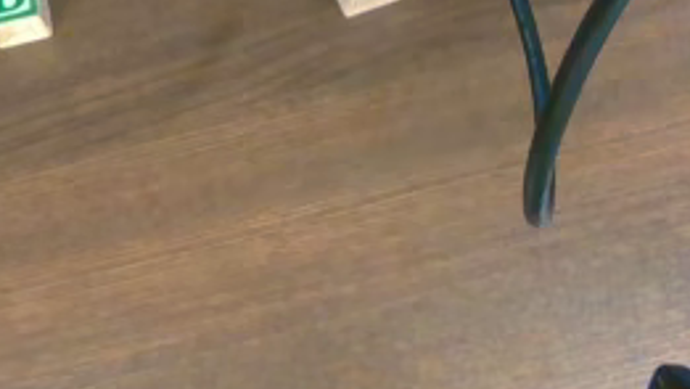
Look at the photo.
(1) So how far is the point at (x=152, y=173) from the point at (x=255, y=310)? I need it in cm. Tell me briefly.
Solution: My estimate is 8.2 centimetres.
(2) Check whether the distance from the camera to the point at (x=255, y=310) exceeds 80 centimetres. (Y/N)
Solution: N.
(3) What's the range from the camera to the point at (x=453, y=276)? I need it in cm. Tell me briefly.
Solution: The point at (x=453, y=276) sits about 41.1 centimetres away.
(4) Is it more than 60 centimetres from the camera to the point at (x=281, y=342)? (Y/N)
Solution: N.
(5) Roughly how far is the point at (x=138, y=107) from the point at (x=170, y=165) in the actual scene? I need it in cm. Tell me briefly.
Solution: Around 3.4 centimetres, point to point.
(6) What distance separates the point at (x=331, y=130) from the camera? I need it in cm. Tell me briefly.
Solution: 41.9 centimetres from the camera.
